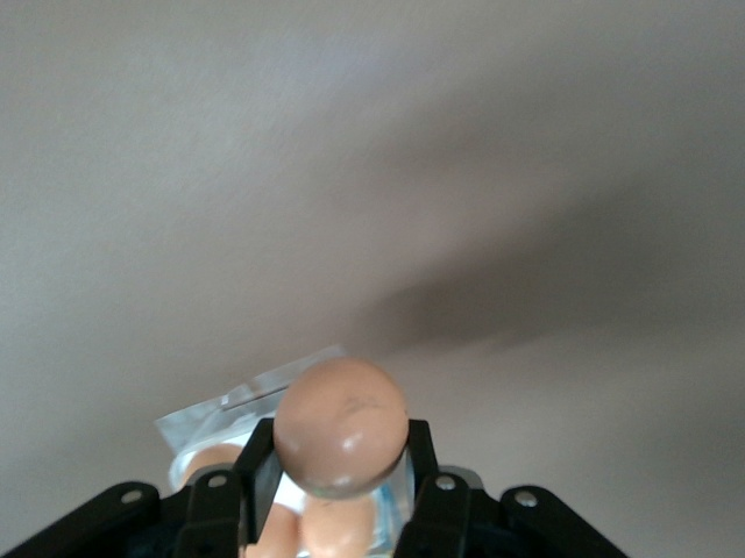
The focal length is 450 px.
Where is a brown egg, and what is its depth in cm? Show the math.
Location: (340, 421)
Endpoints: (341, 358), (341, 498)
Size in the image = 498 − 358 = 140 px
True size ≈ 4.3 cm
Depth = focal length × true size / size in the image = 450 × 4.3 / 140 = 13.8 cm
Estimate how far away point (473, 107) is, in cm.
20.9
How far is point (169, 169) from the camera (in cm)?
22.8
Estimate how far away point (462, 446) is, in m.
0.272
